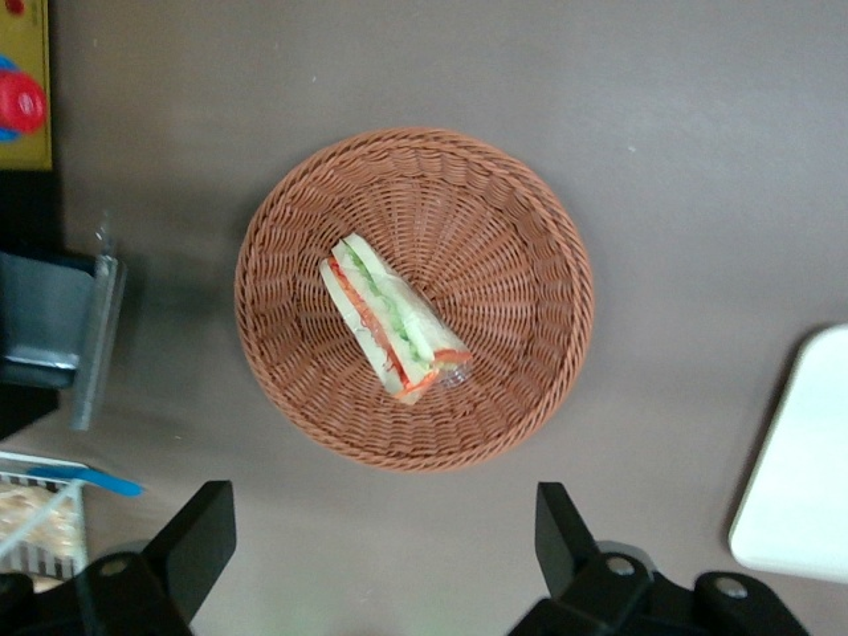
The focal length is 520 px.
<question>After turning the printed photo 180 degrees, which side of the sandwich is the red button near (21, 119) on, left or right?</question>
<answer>right</answer>
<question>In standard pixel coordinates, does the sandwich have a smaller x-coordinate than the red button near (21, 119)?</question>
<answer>no</answer>
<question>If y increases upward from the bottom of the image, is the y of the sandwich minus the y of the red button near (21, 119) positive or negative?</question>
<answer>negative</answer>
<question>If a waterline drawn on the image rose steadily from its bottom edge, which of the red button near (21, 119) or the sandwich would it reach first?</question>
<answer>the sandwich</answer>
